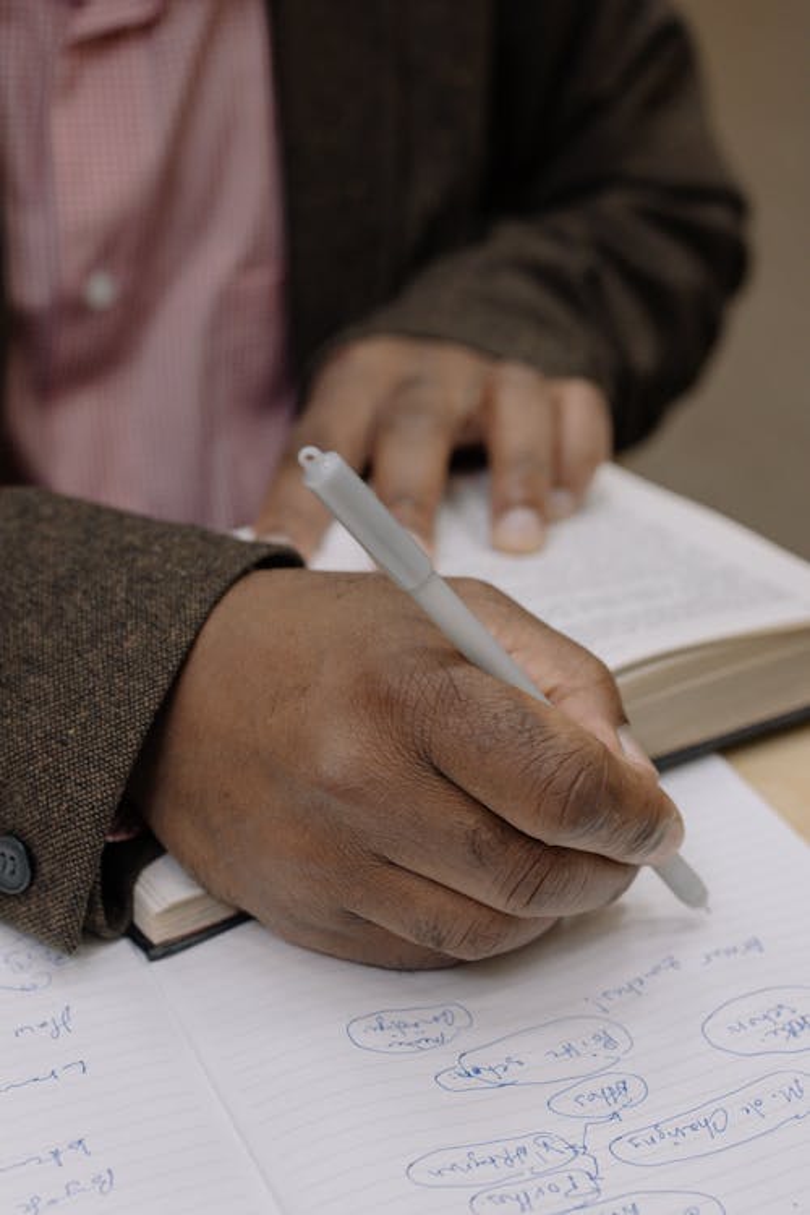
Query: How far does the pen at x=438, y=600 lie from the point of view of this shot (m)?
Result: Approximately 0.454 m
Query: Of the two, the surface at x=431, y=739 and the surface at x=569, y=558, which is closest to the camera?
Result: The surface at x=431, y=739
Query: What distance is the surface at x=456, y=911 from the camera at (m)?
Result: Approximately 0.470 m
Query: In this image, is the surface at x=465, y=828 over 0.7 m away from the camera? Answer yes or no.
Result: No
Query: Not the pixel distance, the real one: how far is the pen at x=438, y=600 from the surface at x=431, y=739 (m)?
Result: Approximately 0.031 m
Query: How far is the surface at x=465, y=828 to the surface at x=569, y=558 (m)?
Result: Approximately 0.183 m
